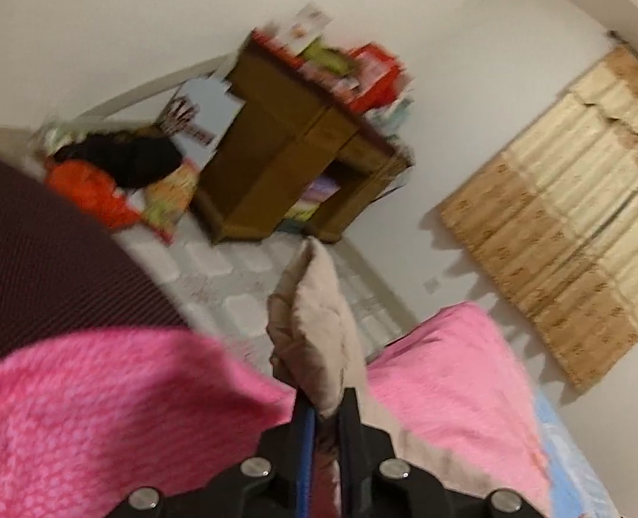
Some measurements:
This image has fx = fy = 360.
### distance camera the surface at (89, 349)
15.8 centimeters

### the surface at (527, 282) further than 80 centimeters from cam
yes

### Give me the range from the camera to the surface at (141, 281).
22.1 centimeters

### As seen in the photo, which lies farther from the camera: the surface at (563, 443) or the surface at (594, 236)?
the surface at (594, 236)

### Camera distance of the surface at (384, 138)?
170.3 centimeters

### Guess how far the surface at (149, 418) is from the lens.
15.5 centimeters

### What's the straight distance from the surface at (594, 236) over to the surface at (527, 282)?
51.2 centimeters

